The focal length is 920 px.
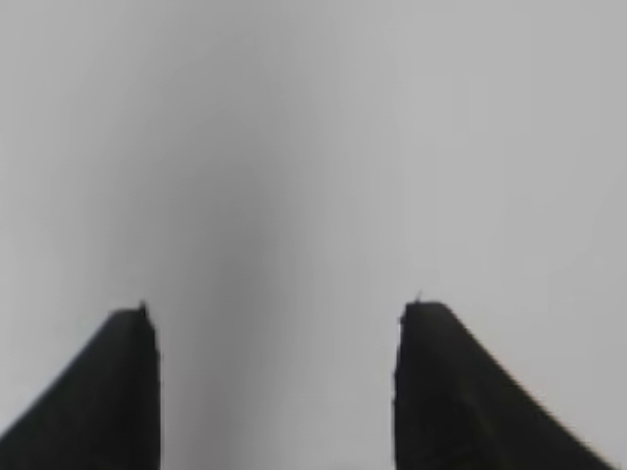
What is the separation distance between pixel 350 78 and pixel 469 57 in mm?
58

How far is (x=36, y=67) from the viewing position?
362 millimetres

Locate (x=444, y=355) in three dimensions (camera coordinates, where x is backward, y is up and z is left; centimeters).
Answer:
(-10.4, -1.3, -1.5)

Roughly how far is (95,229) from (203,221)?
0.143 ft

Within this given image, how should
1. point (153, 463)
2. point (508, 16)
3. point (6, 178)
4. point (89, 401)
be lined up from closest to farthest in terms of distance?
1. point (89, 401)
2. point (153, 463)
3. point (6, 178)
4. point (508, 16)

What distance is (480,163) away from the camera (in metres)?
0.42

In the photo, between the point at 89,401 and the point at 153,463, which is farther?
the point at 153,463

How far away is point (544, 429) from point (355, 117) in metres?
0.32

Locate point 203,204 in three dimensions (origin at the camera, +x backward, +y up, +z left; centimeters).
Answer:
(-38.3, 1.3, 4.6)

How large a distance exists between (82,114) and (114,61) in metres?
0.03

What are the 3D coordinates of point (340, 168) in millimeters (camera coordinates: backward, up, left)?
(-400, 29, -12)

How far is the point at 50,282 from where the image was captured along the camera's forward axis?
367mm

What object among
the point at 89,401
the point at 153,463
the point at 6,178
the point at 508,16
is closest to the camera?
the point at 89,401

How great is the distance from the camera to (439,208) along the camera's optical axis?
0.41 meters

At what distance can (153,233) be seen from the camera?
0.38 m

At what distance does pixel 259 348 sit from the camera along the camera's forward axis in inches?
15.42

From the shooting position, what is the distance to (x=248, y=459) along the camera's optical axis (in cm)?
39.2

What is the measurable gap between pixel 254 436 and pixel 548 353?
0.462ft

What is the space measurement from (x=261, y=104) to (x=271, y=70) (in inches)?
0.60

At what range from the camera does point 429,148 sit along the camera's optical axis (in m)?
0.41

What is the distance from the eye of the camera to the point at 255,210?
38.9 centimetres

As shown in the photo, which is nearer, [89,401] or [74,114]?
[89,401]
